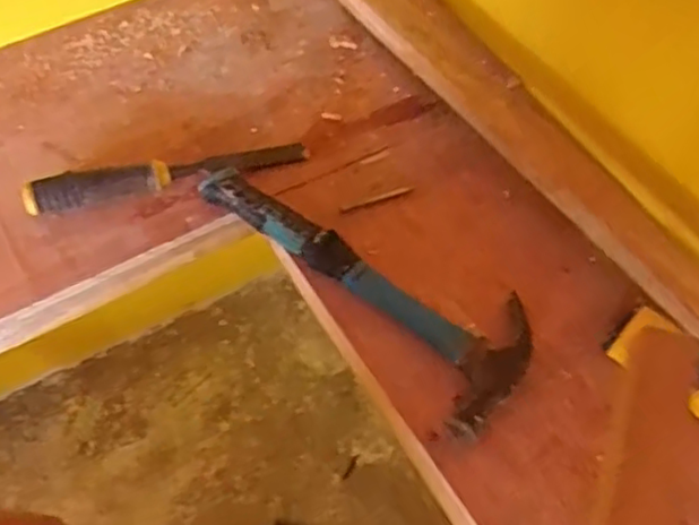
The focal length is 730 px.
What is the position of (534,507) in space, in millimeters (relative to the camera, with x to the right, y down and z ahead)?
(139, 183, 550)

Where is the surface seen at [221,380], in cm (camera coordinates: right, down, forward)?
(-23.6, 21.8, 135.3)

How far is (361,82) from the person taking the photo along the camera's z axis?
75.2 centimetres

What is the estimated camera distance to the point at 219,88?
751 millimetres

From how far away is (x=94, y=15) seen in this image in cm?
78.8

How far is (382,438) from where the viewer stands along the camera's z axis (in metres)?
1.285

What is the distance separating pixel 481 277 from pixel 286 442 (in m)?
0.748

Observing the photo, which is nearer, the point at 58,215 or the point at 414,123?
the point at 58,215

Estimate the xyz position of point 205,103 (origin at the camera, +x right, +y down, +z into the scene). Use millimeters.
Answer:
(-144, -159, 735)

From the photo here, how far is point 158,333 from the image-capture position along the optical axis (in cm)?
139.2

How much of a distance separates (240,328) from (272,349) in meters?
0.074

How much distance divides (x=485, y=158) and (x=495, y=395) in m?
0.245

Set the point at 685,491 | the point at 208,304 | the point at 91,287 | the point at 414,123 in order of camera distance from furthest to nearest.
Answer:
the point at 208,304, the point at 414,123, the point at 91,287, the point at 685,491

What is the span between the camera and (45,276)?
2.075ft

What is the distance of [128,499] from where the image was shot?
1.253 metres

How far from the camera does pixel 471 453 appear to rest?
56.7 cm

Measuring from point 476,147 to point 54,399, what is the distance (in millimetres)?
943

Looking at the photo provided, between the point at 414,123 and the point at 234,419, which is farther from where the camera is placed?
the point at 234,419

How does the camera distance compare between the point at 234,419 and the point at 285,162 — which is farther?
the point at 234,419

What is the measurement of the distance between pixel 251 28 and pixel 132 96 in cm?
15.4

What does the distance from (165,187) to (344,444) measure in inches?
29.17

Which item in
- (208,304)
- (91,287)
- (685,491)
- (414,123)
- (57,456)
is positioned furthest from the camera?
(208,304)

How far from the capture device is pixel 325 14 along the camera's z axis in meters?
0.805
